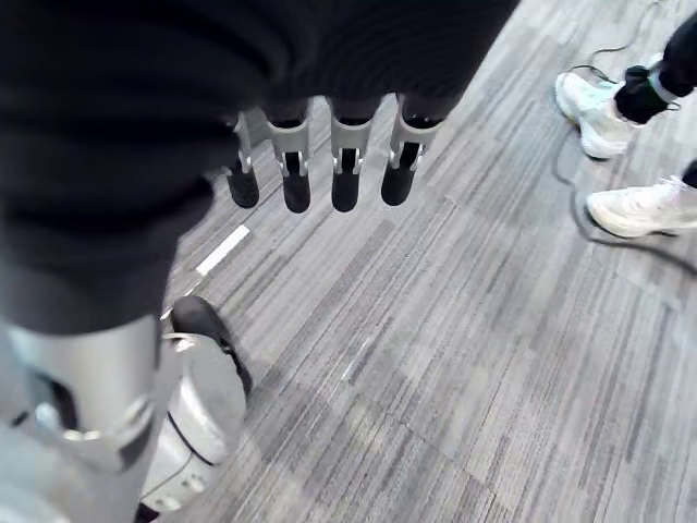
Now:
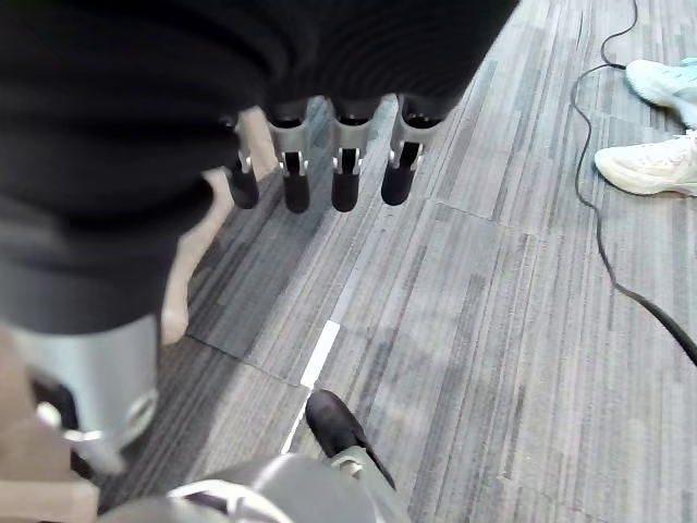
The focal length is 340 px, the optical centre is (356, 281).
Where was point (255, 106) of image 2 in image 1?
on the gripper
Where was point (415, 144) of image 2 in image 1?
on the gripper
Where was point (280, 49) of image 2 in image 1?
on the gripper
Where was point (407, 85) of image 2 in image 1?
on the gripper
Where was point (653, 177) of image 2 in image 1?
on the gripper
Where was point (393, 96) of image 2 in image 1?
on the gripper
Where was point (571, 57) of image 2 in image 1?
on the gripper
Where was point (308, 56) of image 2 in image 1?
on the gripper
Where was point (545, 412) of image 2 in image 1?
on the gripper
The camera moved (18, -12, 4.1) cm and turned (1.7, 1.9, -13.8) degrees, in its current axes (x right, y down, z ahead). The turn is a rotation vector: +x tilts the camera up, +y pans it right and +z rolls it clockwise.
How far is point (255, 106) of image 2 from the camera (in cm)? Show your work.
Same point in image 1: it moves with the camera, so can't triangulate
Depth: about 9.5 cm
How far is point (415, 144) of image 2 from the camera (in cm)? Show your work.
Same point in image 1: it moves with the camera, so can't triangulate
Depth: about 17.0 cm
